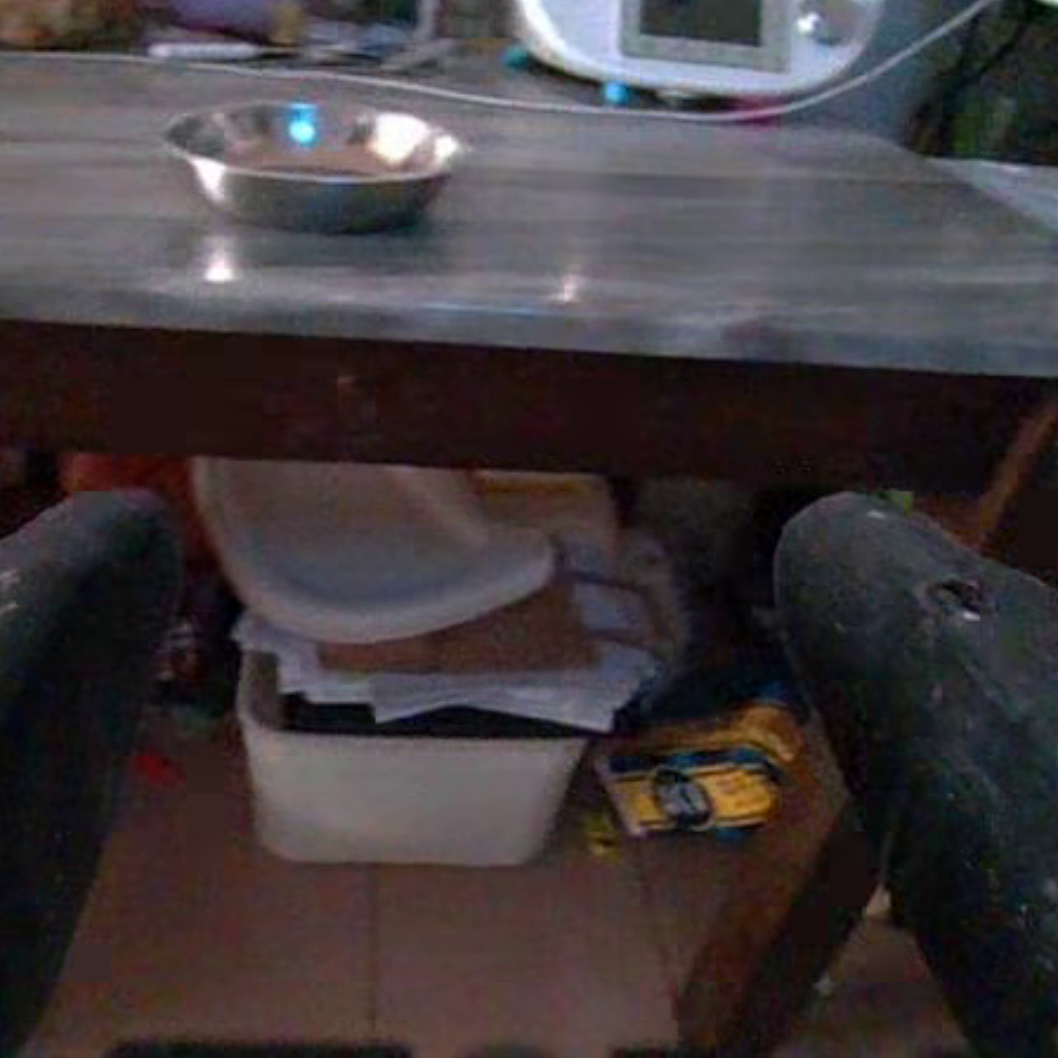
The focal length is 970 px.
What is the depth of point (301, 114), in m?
0.458
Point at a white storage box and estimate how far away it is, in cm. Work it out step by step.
Position in the image: (402, 775)
Opposite edges: (244, 749), (552, 830)
Size in pixels = √((552 − 244)² + (830 − 749)²) = 318 px
Actual size ≈ 29.5 cm
Distance from the camera = focal length × actual size ÷ size in pixels = 970 × 29.5 ÷ 318 = 90.0 cm
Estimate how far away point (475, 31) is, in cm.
78.1
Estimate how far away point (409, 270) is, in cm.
37.3
